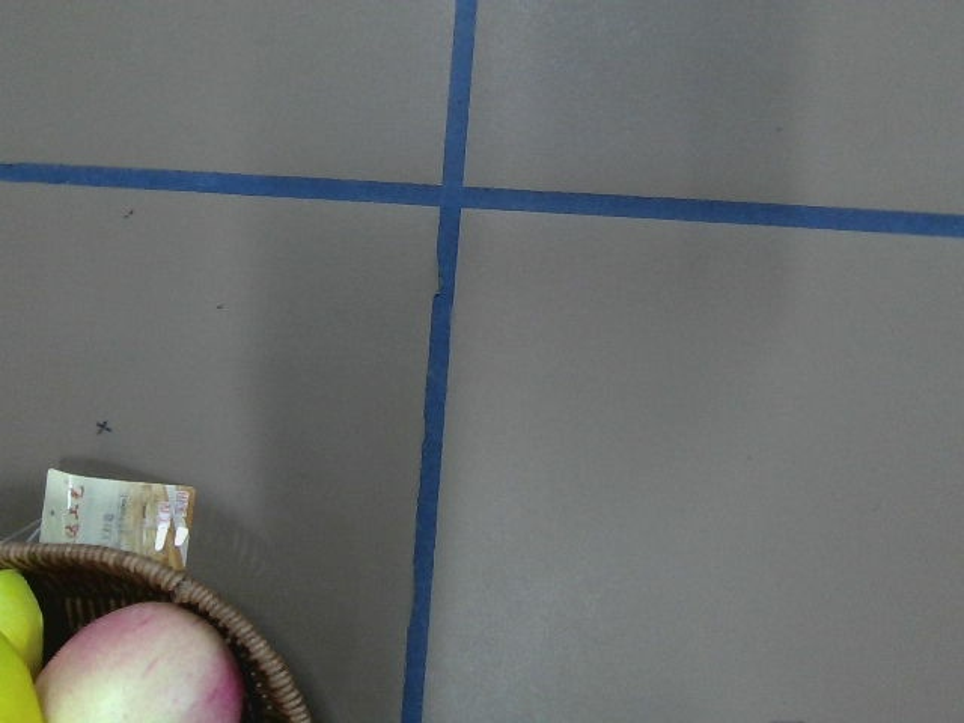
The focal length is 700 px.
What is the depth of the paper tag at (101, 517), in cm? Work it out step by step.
True size ≈ 7.2 cm
Edges: (43, 510), (189, 529)
Size in the image = sqrt((189 - 43)^2 + (529 - 510)^2) = 147 px
Distance from the camera = focal length * true size / size in the image = 700 * 7.2 / 147 = 34.3 cm
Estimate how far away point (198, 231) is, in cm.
34.2
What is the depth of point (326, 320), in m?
0.337
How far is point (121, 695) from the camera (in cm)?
26.7
